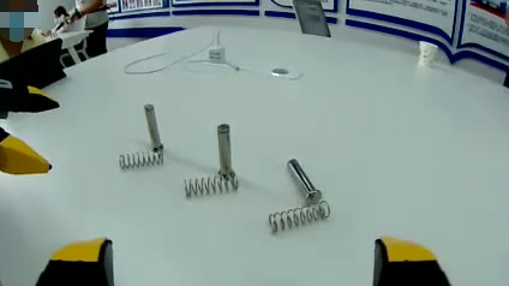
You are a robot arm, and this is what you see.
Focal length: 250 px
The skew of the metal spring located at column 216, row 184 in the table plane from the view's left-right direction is 14°.
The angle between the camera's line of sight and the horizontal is 34°.
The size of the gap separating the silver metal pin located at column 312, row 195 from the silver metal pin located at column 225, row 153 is 5.5 centimeters.
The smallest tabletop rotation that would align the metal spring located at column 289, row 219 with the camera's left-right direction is 16°.
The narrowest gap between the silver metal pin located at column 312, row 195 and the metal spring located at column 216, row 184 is 5.4 centimeters.
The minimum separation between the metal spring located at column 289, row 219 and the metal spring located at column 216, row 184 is 4.8 centimeters.
